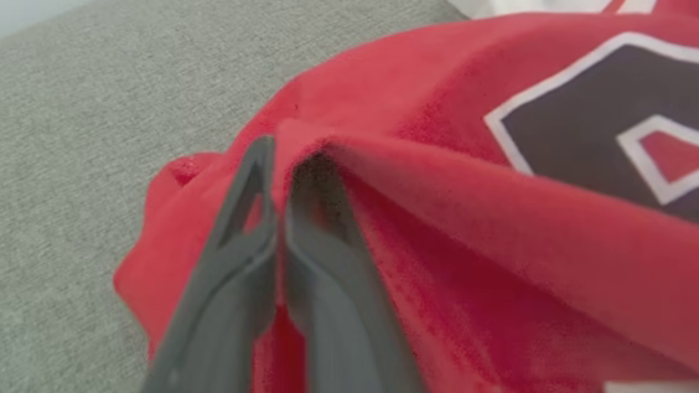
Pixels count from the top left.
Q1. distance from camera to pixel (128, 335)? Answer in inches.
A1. 6.5 inches

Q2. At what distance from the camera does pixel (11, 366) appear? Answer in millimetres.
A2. 159 millimetres

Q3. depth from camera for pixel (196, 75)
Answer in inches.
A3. 9.4 inches

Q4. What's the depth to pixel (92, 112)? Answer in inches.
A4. 8.9 inches

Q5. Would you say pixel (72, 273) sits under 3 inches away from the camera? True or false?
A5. False

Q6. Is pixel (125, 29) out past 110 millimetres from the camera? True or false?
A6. True

